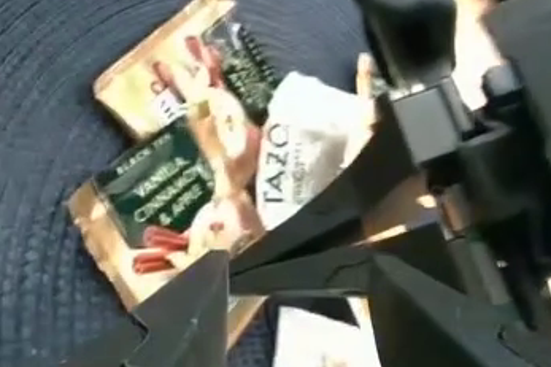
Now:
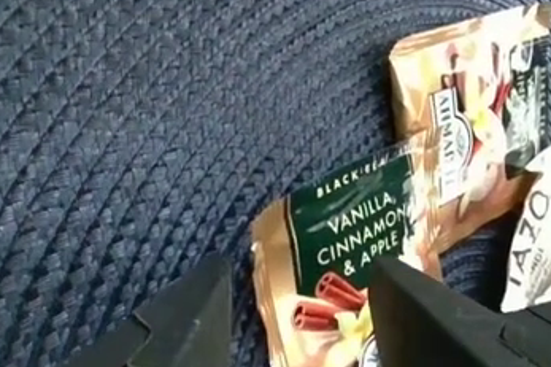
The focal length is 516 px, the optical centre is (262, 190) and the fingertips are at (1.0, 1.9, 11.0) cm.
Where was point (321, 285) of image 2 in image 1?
[147, 237]
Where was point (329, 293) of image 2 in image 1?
[156, 242]
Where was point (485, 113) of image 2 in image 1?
[207, 92]
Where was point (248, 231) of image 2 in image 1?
[61, 214]
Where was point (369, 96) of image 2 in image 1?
[100, 129]
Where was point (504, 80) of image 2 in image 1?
[211, 59]
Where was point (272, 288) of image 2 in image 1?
[107, 250]
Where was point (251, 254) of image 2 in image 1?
[76, 228]
